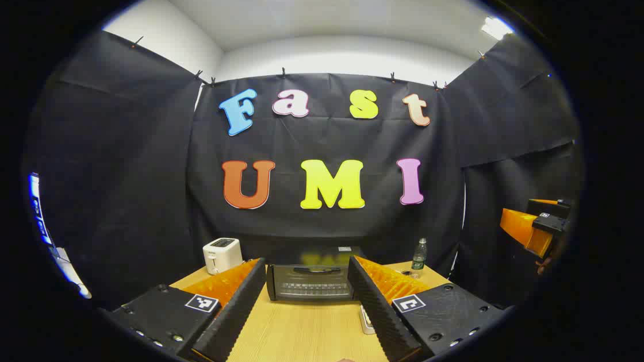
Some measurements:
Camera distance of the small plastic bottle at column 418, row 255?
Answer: about 23.5 inches
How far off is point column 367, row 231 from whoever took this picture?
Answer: about 35.2 inches
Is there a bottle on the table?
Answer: Yes, there is.
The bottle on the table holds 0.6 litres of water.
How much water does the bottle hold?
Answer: The bottle holds 0.6 litres of water.
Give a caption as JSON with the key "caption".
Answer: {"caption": "A robot gripper over a wooden table in front of black curtains with colourful letters"}
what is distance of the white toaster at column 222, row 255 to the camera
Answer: about 23.2 inches
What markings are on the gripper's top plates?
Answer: They have square black-and-white fiducial markers.
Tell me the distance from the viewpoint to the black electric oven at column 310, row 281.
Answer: about 18.8 inches
